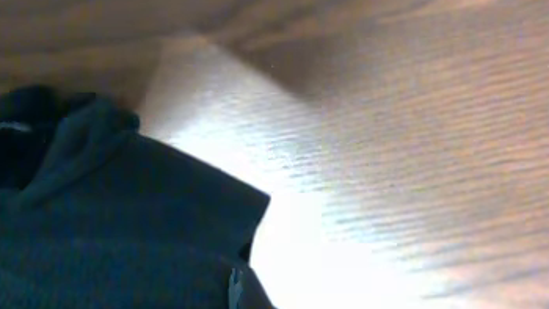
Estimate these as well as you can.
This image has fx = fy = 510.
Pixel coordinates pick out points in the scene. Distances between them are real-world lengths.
Length of the straight line joining the spot at [447, 81] and the spot at [138, 55]?
17.8 centimeters

What depth would a depth sensor at the camera report for the spot at [138, 55]?
That's 30.1 centimeters.

how far away is the spot at [433, 17] from the spot at [526, 298]
Somewhere around 17.0 centimeters.

